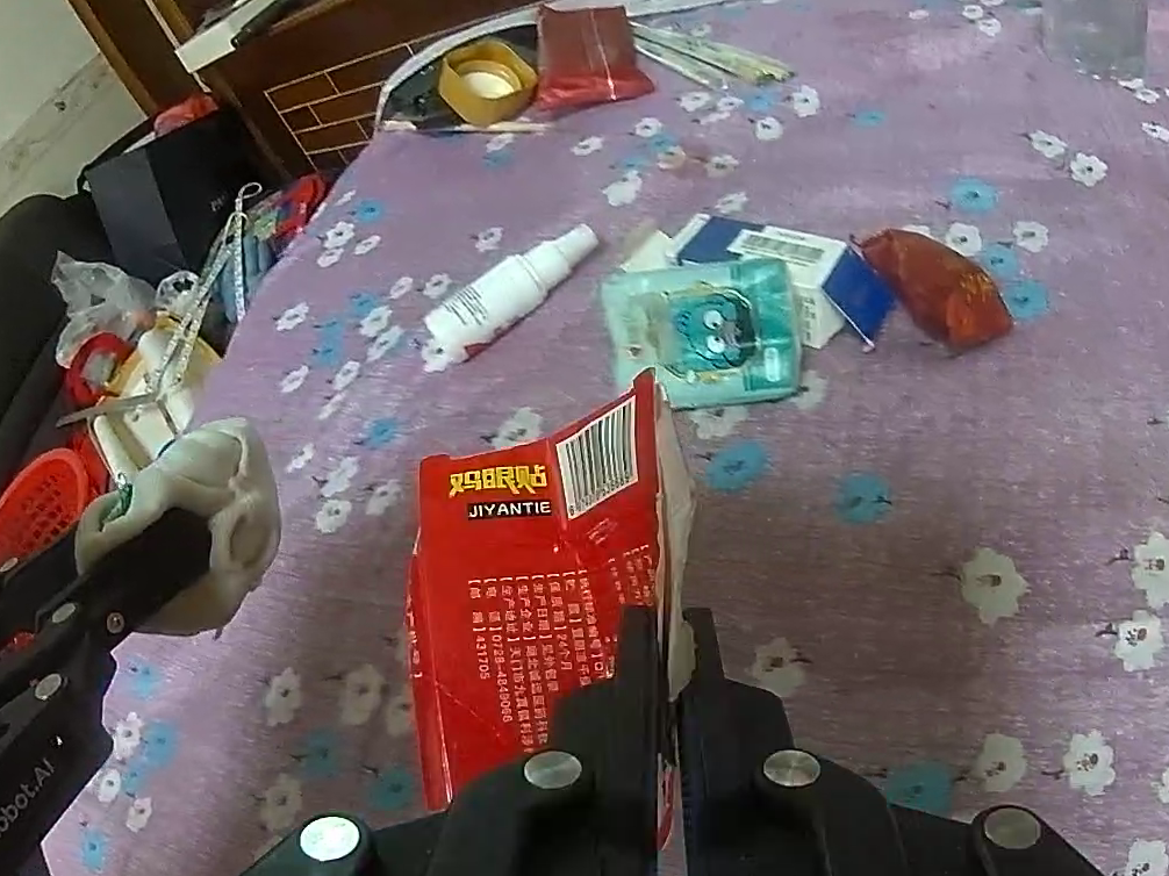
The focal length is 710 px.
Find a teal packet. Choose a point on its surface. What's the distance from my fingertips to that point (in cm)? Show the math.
Where the fingertips would meet: at (657, 635), depth ≈ 12.9 cm
Teal packet: at (718, 327), depth ≈ 28.2 cm
Ahead = object depth − fingertip depth = 28.2 − 12.9 = 15.3 cm
Right of the fingertips ≈ 2.6 cm
Down from the fingertips ≈ -8.1 cm
Total distance = √(ahead² + right² + down²) = √(15.3² + 2.6² + (-8.1)²) = 17.5 cm
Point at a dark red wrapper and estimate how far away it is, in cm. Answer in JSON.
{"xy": [589, 54], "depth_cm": 50.5}
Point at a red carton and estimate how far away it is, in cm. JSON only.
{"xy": [537, 537], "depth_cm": 14.7}
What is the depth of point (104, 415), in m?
0.887
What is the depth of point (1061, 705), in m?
0.189
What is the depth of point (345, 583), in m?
0.300
